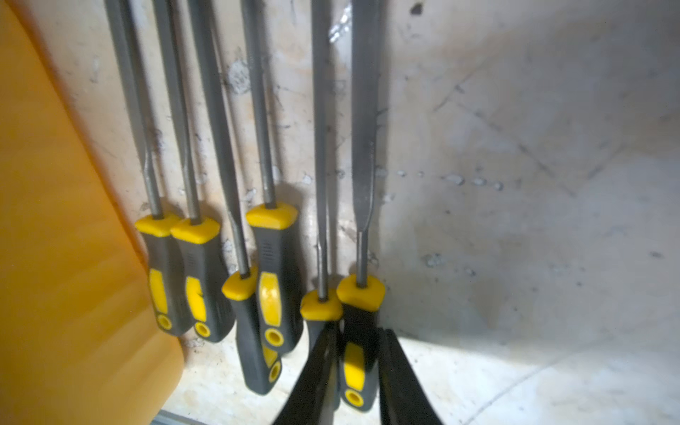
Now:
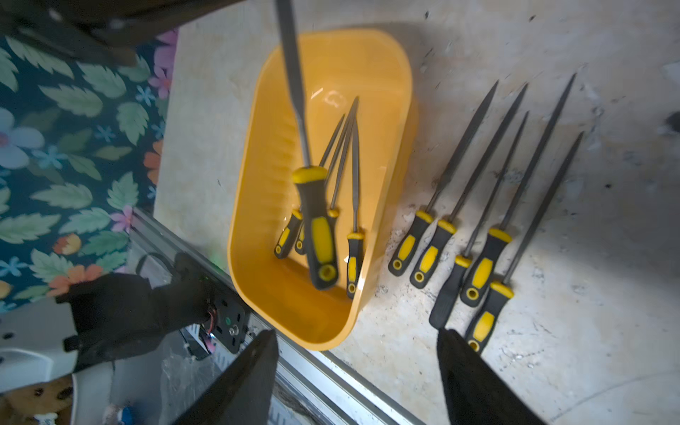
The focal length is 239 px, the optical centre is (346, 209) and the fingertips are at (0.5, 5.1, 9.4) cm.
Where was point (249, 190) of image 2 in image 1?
out of view
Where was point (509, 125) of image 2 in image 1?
out of view
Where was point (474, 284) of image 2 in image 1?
[269, 323]
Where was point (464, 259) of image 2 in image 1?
[239, 284]
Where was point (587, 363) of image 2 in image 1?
[478, 363]
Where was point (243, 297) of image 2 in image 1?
out of view
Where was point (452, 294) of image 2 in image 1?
[254, 346]
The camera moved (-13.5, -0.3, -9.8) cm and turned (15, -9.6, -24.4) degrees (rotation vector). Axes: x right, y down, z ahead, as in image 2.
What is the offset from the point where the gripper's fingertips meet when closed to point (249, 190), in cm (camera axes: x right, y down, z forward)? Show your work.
In image 1: out of view, so can't triangulate
Depth ≈ 25.1 cm
Right of the camera = (x - centre x) * depth / focal length = (249 - 346) * 25.1 / 239 = -10.2 cm
Down from the camera = (y - centre y) * depth / focal length = (190 - 209) * 25.1 / 239 = -2.0 cm
From the fingertips = (right, down, depth) - fingertips = (-10.2, -2.0, 25.1) - (0.5, 5.1, 9.4) = (-10.7, -7.1, 15.7) cm
Between the fingers? no
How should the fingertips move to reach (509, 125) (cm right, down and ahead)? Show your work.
In image 1: out of view, so can't triangulate
Depth ≈ 18.8 cm
Right of the camera ≈ 12.8 cm
Down from the camera ≈ -6.1 cm
From the fingertips = (right, down, depth) - fingertips = (12.8, -6.1, 18.8) - (0.5, 5.1, 9.4) = (12.3, -11.2, 9.4) cm
Between the fingers? no
